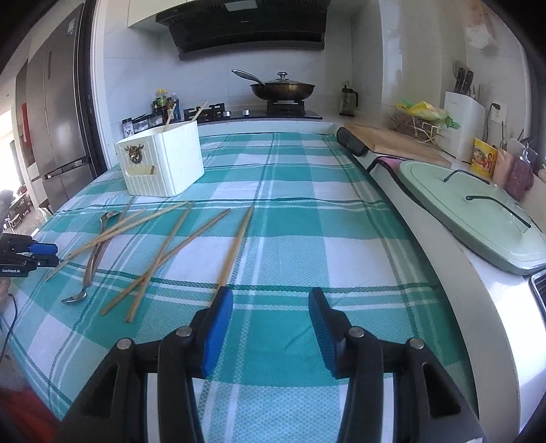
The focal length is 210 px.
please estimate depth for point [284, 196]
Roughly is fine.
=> 0.34 meters.
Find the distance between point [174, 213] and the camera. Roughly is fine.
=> 0.32 meters.
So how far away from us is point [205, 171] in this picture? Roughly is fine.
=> 0.46 meters.
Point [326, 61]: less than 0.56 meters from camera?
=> No.
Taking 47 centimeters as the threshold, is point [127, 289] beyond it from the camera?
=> No.
